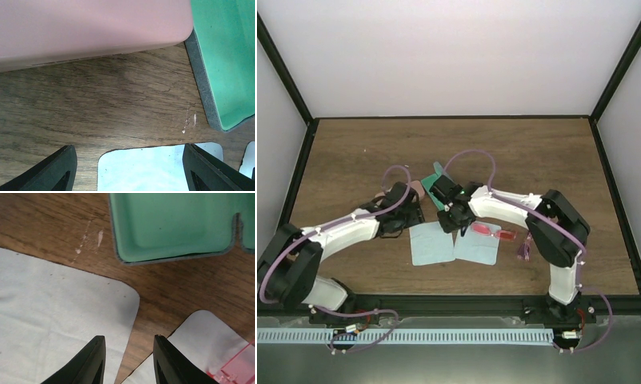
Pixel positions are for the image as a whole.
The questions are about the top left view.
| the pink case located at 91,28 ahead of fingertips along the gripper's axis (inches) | 1.2 |
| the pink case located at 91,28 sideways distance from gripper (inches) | 0.9 left |
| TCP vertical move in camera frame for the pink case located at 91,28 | up |
